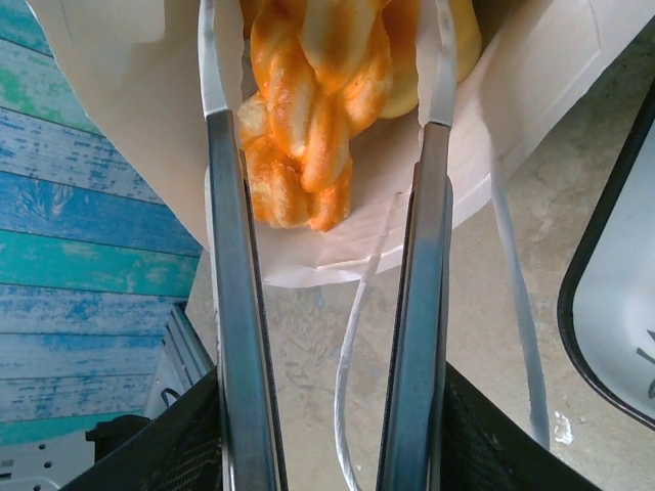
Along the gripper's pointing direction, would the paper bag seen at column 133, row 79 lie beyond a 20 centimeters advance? No
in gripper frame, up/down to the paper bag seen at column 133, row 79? 5.6 centimeters up
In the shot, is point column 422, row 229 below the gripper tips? No
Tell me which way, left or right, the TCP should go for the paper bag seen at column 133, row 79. Left
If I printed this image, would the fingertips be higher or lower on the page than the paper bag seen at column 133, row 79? Lower
